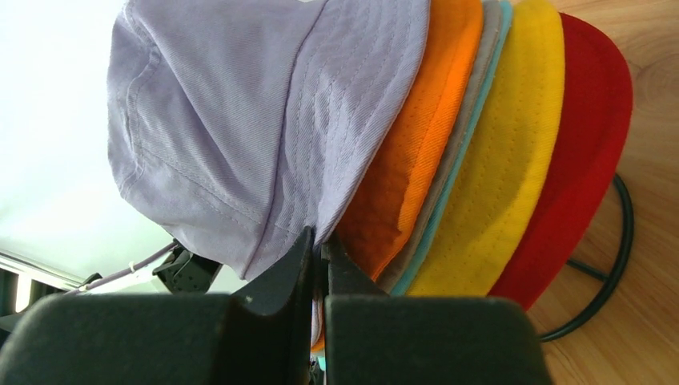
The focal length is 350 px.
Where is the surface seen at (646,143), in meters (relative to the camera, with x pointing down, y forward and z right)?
(-0.028, 0.206, 0.188)

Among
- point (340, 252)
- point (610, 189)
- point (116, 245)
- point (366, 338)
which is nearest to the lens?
point (366, 338)

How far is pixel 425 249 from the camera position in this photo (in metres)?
0.122

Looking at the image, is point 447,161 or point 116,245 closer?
point 447,161

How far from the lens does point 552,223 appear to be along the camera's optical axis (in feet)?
0.387

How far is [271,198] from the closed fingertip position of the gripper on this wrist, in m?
0.029

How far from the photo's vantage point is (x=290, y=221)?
15.6cm

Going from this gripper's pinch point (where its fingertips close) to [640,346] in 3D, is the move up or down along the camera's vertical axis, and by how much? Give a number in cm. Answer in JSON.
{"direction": "down", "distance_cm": 5.7}

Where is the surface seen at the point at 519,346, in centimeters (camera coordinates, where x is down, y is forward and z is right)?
(1.4, 3.1, 1.7)

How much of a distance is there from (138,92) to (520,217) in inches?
6.88

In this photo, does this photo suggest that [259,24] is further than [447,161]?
Yes

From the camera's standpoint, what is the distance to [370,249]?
0.126 meters

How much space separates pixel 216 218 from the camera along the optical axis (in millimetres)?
169

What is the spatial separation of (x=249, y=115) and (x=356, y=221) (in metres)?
0.068

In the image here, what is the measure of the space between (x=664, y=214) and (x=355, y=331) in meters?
0.227

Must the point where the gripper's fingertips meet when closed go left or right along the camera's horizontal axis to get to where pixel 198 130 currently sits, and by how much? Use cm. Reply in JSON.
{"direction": "left", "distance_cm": 6.0}

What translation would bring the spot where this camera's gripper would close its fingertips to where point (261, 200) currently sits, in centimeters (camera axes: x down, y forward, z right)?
(-1.5, 0.9, -2.8)

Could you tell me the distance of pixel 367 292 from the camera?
0.265ft

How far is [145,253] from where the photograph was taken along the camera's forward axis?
0.886 metres

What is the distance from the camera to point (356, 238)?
12.9 centimetres

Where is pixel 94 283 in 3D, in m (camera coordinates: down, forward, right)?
(0.136, 0.499, -0.354)

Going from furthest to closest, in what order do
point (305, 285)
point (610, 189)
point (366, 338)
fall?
1. point (610, 189)
2. point (305, 285)
3. point (366, 338)

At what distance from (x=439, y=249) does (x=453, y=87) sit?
0.185 ft

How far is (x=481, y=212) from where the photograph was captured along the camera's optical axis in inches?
4.68

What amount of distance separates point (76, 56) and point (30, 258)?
58.3 centimetres

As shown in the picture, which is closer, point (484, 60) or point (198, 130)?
point (484, 60)

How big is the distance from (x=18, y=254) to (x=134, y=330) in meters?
1.216
